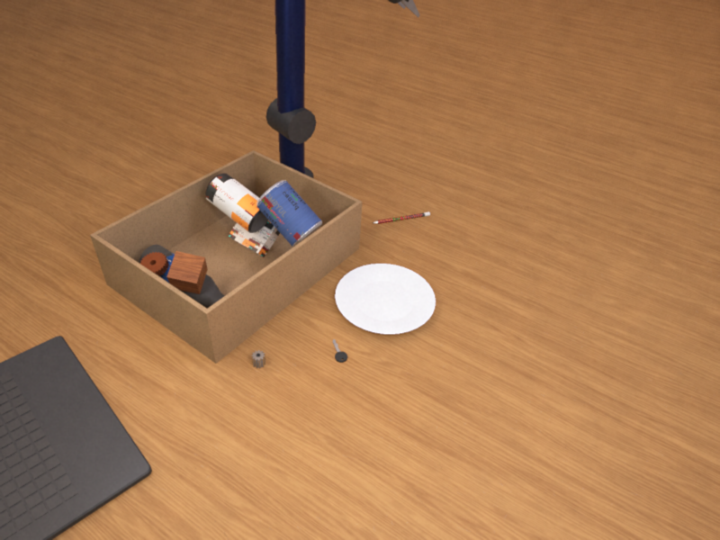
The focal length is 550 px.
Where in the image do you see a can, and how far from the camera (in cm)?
(236,202), 106.6 cm

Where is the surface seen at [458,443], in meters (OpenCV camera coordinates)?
(0.149, 0.262, 0.835)

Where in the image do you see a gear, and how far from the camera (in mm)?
[156,263], 993 mm

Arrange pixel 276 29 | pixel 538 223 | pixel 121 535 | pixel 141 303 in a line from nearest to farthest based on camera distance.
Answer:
pixel 121 535, pixel 141 303, pixel 276 29, pixel 538 223

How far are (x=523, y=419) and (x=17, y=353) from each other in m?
0.834

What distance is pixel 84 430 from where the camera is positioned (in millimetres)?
803

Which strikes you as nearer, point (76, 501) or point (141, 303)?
point (76, 501)

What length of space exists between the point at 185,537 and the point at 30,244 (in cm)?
72.7

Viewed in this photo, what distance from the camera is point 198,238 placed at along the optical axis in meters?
1.161

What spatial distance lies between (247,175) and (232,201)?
17.5 cm

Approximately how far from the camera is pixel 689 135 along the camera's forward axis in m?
1.659

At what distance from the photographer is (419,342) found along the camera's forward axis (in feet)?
3.222

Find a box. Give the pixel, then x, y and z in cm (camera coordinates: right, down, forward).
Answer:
(256,238), at (-20.8, -6.3, 111.4)

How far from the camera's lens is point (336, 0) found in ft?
8.153

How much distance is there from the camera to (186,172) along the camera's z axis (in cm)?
135.6

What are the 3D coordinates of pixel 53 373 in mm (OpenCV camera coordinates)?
(-487, 164, 876)

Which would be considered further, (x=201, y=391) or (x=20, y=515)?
(x=201, y=391)

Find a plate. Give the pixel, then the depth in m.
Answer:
(385, 298), 1.056 m

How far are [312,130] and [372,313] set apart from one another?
45.5 centimetres

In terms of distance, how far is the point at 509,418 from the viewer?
2.862 ft

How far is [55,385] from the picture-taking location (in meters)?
0.858
